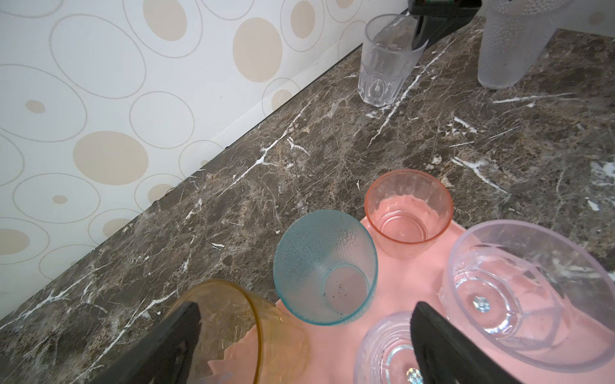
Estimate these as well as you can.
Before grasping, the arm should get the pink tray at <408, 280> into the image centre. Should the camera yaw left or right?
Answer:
right
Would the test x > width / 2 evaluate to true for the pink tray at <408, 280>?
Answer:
yes
